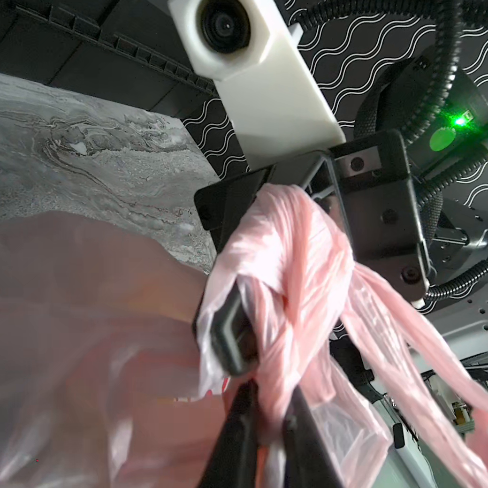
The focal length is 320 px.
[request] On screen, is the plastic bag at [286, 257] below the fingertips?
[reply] No.
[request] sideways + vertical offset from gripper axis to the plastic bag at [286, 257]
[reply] Move 4 mm to the right and 37 mm up.
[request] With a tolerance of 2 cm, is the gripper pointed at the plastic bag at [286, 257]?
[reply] no
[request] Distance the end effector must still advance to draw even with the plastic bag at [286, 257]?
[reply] Something like 18 mm.
